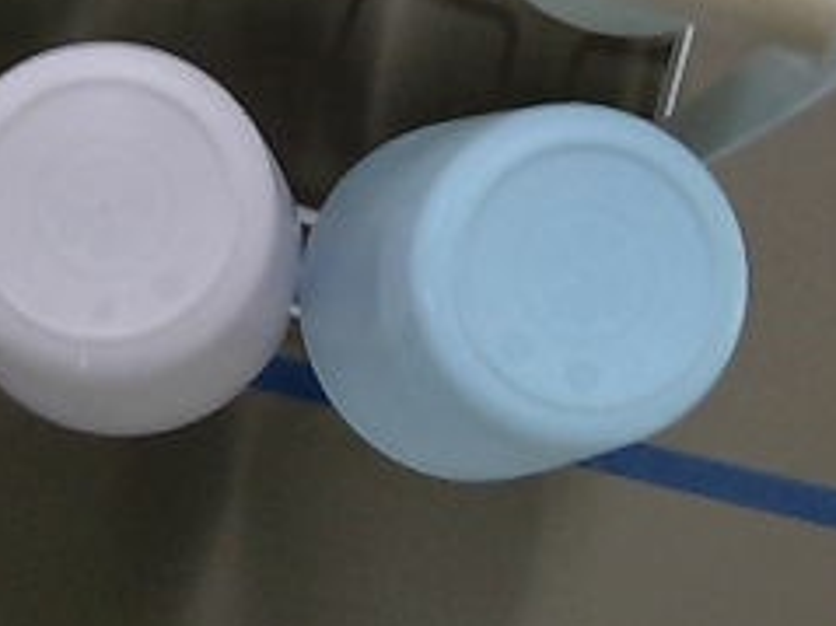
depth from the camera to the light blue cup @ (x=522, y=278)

roughly 26.3 centimetres

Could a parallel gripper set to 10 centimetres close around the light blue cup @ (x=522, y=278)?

yes

